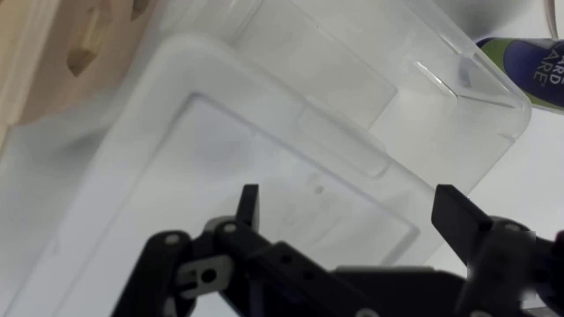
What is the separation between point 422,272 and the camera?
0.315 ft

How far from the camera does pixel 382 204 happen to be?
0.187 metres

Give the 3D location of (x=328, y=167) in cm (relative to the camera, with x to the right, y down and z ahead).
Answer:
(2.3, 0.4, 17.2)

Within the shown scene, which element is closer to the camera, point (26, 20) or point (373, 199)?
point (26, 20)

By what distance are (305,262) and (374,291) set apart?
0.020 meters

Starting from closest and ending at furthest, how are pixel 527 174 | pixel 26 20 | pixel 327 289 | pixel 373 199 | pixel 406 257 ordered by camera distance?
1. pixel 327 289
2. pixel 26 20
3. pixel 373 199
4. pixel 406 257
5. pixel 527 174

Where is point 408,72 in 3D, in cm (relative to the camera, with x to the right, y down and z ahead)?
(11.2, -7.9, 29.4)

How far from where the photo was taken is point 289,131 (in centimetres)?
16.0

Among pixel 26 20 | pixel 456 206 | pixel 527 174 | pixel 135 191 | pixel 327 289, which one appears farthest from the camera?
pixel 527 174

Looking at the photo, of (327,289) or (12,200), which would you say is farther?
(12,200)

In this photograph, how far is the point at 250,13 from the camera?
10.15 inches

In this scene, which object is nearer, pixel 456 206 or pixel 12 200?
pixel 456 206

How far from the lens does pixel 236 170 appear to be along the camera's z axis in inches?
6.51

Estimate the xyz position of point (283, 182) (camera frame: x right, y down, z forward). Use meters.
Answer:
(0.000, 0.012, 0.173)

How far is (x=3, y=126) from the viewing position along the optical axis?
13.0 centimetres

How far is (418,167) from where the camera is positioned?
33.0 centimetres

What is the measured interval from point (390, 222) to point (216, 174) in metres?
0.107

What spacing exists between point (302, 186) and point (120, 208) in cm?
9.4

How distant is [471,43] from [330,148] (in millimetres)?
218

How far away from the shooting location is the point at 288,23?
265 mm

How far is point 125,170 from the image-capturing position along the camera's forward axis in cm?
15.6

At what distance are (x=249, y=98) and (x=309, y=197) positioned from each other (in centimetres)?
6.5

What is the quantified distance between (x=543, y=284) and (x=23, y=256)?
387 millimetres
